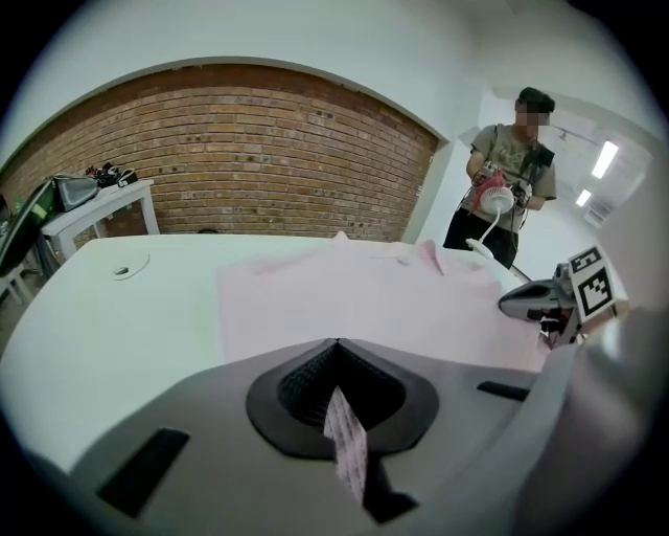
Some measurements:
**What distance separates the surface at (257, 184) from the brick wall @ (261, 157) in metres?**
Approximately 0.177 m

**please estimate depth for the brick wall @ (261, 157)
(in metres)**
Approximately 0.828 m

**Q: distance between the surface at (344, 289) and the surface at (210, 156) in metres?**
Approximately 1.148 m

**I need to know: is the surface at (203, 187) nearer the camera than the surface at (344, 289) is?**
No

